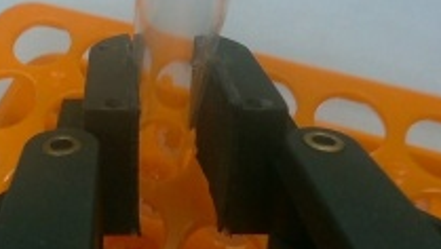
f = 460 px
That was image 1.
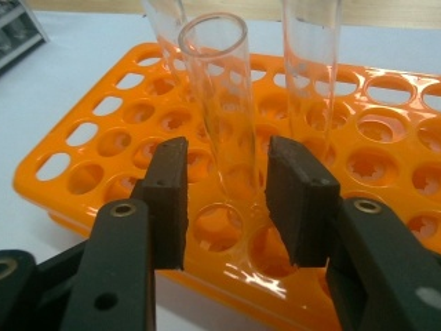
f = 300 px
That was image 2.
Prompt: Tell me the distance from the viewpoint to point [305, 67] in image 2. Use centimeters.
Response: about 8.9 centimetres

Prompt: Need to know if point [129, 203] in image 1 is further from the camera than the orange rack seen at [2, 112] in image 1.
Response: no

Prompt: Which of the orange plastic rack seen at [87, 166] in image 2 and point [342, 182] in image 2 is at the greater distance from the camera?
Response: the orange plastic rack seen at [87, 166] in image 2

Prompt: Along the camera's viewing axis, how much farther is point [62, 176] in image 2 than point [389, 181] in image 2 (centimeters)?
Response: about 2.3 centimetres

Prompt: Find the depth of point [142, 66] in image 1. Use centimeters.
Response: about 8.3 centimetres

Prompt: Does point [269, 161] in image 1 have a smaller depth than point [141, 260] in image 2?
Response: no

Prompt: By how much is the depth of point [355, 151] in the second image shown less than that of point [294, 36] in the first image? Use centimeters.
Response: 8.5 centimetres

